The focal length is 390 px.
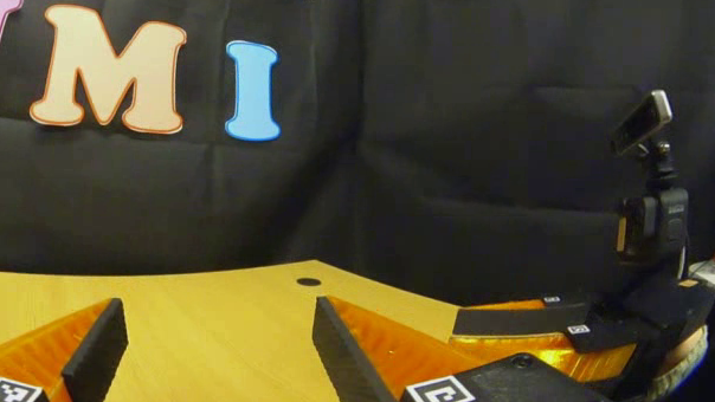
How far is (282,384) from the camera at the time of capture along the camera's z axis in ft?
1.282

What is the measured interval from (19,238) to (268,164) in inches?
24.21

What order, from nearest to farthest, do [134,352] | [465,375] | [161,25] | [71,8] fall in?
1. [465,375]
2. [134,352]
3. [71,8]
4. [161,25]

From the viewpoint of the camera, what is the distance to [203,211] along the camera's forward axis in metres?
0.798

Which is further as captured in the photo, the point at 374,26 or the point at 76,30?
the point at 374,26

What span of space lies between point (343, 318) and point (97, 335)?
9.2cm

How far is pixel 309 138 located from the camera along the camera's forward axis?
0.999 meters

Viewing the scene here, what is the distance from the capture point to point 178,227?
0.757 metres

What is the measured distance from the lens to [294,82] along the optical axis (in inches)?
37.18

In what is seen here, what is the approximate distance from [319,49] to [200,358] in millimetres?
938

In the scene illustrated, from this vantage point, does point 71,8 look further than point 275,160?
No

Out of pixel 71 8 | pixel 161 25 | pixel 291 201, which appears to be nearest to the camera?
pixel 71 8

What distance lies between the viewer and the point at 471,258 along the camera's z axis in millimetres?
992

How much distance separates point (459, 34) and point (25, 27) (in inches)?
43.94

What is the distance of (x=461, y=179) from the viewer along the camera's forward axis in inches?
39.74

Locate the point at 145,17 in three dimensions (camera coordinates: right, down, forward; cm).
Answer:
(-43.9, -45.2, 61.7)

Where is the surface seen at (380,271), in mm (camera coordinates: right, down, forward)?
(77, 234, 1093)

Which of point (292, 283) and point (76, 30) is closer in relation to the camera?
point (76, 30)

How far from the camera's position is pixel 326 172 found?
1.055m

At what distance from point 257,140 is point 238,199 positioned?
0.173m

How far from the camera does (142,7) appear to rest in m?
0.608

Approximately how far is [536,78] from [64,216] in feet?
3.878

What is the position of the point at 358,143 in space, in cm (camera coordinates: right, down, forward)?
(0.4, -19.9, 115.5)
